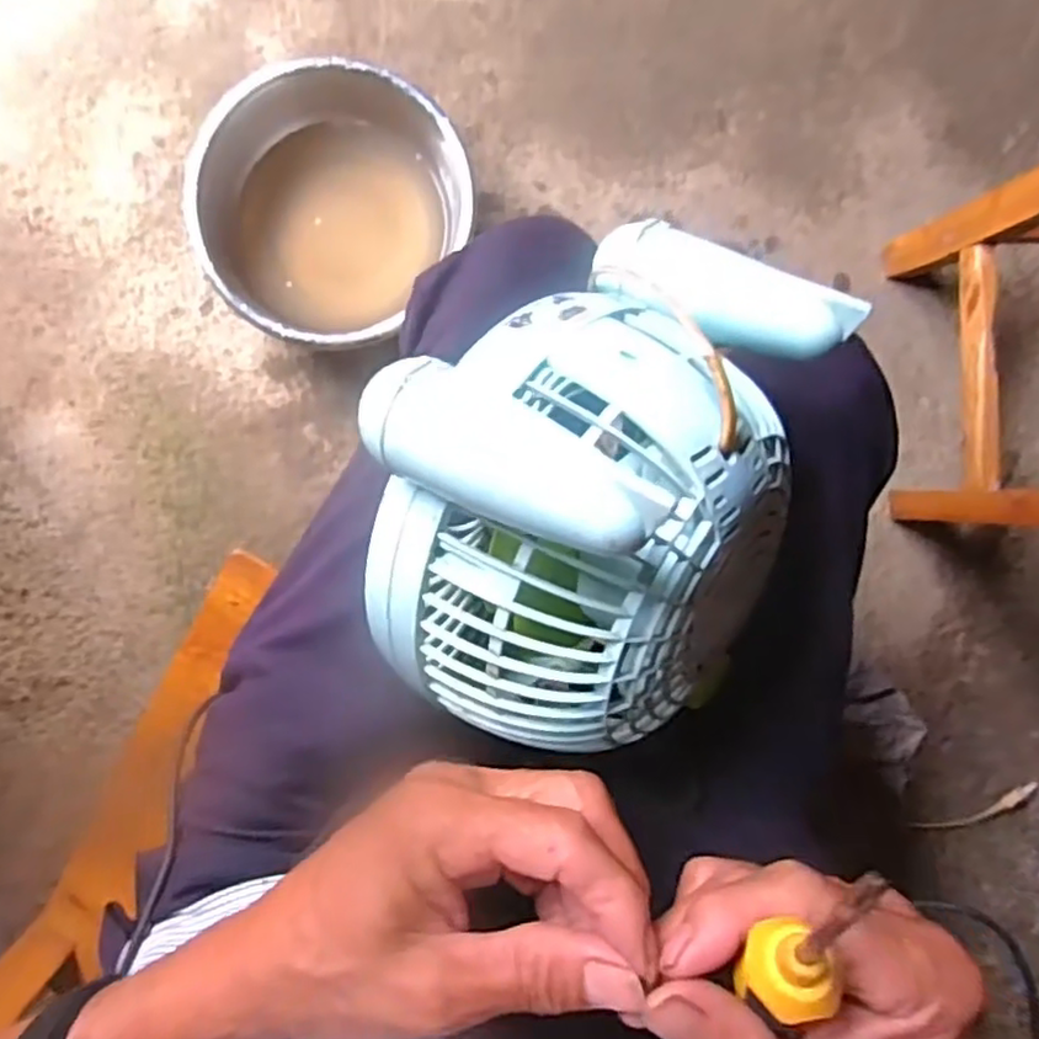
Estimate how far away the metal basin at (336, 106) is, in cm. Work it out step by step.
Edge pixels: (181, 203), (475, 203)
Real size: about 32.0 cm
Size in pixels = 475 - 181 = 294 px
Focal length: about 800 px
Depth = focal length * real size / size in pixels = 800 * 32.0 / 294 = 87.1 cm
